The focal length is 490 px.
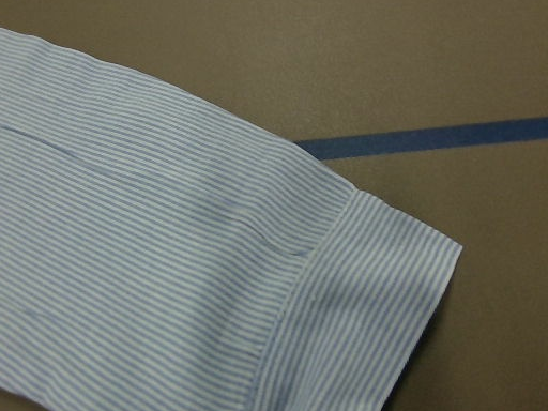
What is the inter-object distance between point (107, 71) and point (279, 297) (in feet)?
0.458

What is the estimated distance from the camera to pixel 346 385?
0.528 ft

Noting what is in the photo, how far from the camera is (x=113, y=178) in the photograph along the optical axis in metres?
0.207

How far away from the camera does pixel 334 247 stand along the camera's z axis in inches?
7.14

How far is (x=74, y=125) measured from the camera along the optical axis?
8.71 inches

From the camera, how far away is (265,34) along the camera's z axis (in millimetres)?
233

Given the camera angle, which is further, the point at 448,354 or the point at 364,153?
the point at 364,153

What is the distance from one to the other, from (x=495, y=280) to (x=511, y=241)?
0.016 meters

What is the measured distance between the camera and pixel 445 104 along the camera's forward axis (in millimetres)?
207

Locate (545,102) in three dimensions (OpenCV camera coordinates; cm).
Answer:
(10.8, -4.1, 20.3)

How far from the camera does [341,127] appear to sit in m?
0.207

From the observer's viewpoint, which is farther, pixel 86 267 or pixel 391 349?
pixel 86 267

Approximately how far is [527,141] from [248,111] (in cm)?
11.2

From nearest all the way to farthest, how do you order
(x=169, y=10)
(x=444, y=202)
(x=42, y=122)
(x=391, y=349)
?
1. (x=391, y=349)
2. (x=444, y=202)
3. (x=42, y=122)
4. (x=169, y=10)

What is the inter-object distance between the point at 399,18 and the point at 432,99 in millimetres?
47

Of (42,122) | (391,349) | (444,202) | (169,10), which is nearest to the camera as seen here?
(391,349)

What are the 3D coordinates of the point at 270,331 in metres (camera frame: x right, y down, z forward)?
(-0.001, 0.043, 0.170)

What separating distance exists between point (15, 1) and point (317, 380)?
9.83 inches

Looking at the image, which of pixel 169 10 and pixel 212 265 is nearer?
pixel 212 265

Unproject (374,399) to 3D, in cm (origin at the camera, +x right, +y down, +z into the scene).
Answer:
(3.2, 6.1, 15.9)

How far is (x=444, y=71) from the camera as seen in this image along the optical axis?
21.4cm

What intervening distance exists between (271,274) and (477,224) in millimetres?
77

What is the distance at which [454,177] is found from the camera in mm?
193
